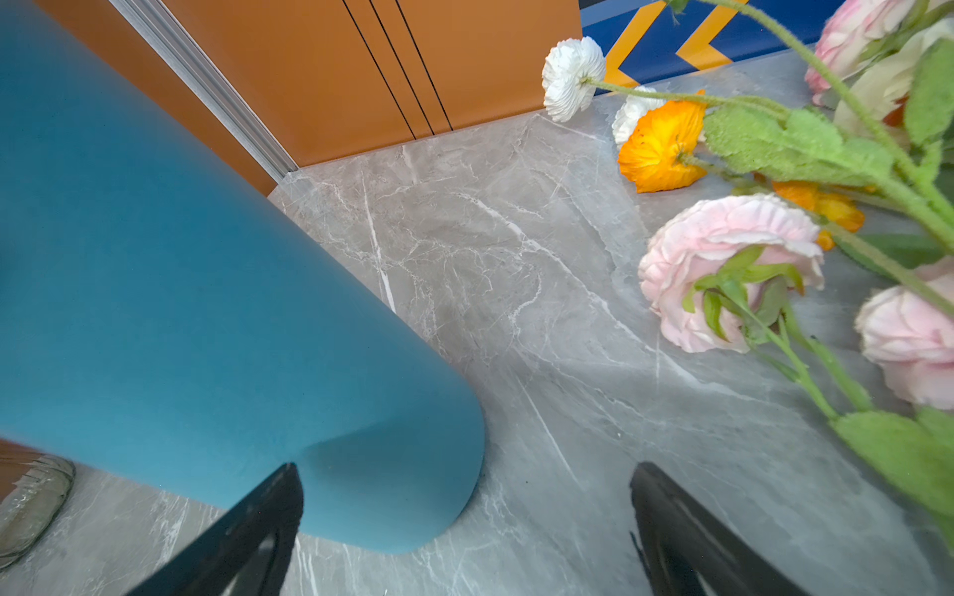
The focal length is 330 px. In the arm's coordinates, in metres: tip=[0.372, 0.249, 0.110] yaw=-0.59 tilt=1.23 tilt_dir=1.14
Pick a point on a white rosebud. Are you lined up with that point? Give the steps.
White rosebud: pixel (574, 60)
Spot straight below the gripper: (545, 531)
Error right in the picture ≈ 0.093 m
Error up in the picture ≈ 0.289 m
Picture right, in the arm's axes = (cos(yaw), sin(yaw)) = (cos(-0.59), sin(-0.59)) = (0.831, -0.556)
Picture up, in the arm's axes = (-sin(yaw), cos(yaw)) = (0.556, 0.831)
Move = error right × picture right + error up × picture up = 0.093 × (0.831, -0.556) + 0.289 × (0.556, 0.831) = (0.238, 0.188) m
Goal = tip + move = (0.372, 0.249) + (0.238, 0.188) = (0.610, 0.437) m
Distance to move = √(0.238² + 0.188²) = 0.303 m
Lined up (within 0.02 m)? 0.303 ≥ 0.02, so no
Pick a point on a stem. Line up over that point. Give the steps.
Stem: pixel (846, 94)
Spot straight below the gripper: (545, 531)
Error right in the picture ≈ 0.206 m
Error up in the picture ≈ 0.165 m
Picture right, in the arm's axes = (cos(yaw), sin(yaw)) = (cos(-0.59), sin(-0.59)) = (0.831, -0.556)
Picture up, in the arm's axes = (-sin(yaw), cos(yaw)) = (0.556, 0.831)
Move = error right × picture right + error up × picture up = 0.206 × (0.831, -0.556) + 0.165 × (0.556, 0.831) = (0.263, 0.023) m
Goal = tip + move = (0.372, 0.249) + (0.263, 0.023) = (0.635, 0.272) m
Distance to move = √(0.263² + 0.023²) = 0.264 m
Lined up already (within 0.02 m)? 0.264 ≥ 0.02, so no
